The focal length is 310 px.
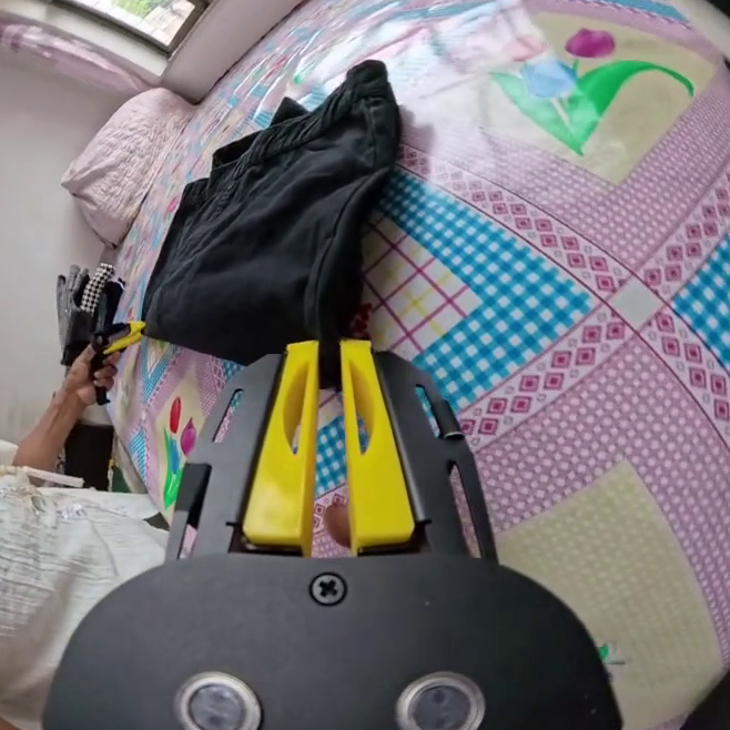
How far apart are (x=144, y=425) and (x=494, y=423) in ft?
2.074

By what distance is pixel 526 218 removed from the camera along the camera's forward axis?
175mm

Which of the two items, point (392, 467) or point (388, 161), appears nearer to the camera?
point (392, 467)

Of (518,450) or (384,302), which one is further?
(384,302)

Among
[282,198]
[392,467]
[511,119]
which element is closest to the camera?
[392,467]

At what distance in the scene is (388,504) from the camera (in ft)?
0.225

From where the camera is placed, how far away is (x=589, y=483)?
0.419ft

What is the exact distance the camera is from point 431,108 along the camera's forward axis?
0.247 m

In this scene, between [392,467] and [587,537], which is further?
[587,537]

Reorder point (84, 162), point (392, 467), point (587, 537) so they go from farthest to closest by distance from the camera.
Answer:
point (84, 162)
point (587, 537)
point (392, 467)

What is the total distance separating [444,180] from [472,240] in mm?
68

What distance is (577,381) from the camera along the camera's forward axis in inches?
5.63

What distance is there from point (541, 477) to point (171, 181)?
64.24 inches

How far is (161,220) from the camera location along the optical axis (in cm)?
93.3

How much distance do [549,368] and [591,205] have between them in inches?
4.15

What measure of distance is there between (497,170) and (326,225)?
0.452ft

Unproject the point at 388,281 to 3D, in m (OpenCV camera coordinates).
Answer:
(0.019, -0.064, 0.234)

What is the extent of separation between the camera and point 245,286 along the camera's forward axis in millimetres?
256

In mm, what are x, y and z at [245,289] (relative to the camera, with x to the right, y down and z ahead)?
(-104, -67, 256)

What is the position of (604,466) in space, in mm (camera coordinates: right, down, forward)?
(119, 50, 125)

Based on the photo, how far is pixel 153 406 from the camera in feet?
1.653

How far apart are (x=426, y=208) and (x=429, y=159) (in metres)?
0.057

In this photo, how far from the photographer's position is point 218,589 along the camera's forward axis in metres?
0.043
